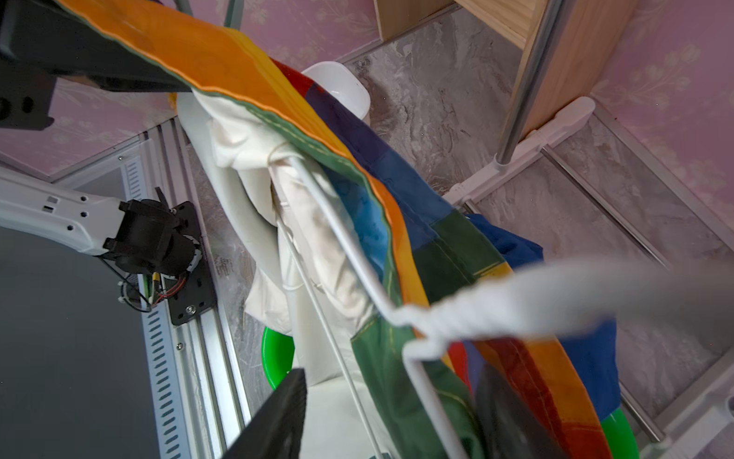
Compute the depth of point x=26, y=283 in camera coordinates. No need to be exact. -> 24 in from the camera.
How far is point x=602, y=154 from me, looking through this camera? No need to be exact. -> It's roughly 20 in from the lens.
Which object lies further away from the lens, point x=110, y=183 or point x=606, y=14? -> I'd go with point x=110, y=183.
Is the separation between point x=20, y=121 and the camera under 2 in? (Y/N) -> N.
Could you estimate how far point x=413, y=123 is from the camera? No need to be exact. -> Its depth is about 23 in.
What's the camera's distance to point x=80, y=347? No need to be exact. -> Estimated at 22 in.
Compute the norm of the vector from point x=602, y=154 to point x=26, y=283. No need to be exact. -> I'd say 41 in.
